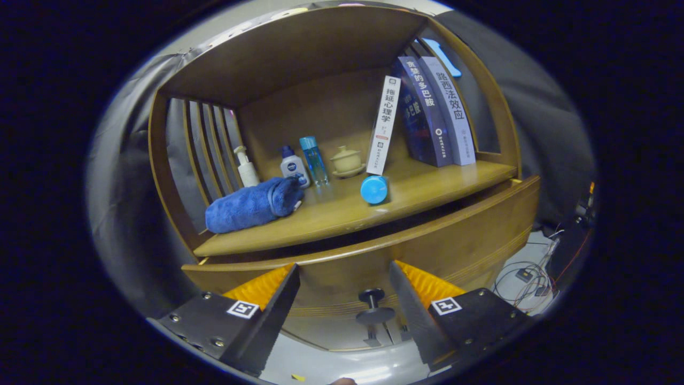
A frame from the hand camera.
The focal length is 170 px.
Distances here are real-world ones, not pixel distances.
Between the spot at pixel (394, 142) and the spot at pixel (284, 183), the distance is 35 cm.
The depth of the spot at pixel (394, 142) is 47 cm.
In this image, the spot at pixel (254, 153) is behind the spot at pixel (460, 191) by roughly 31 cm.
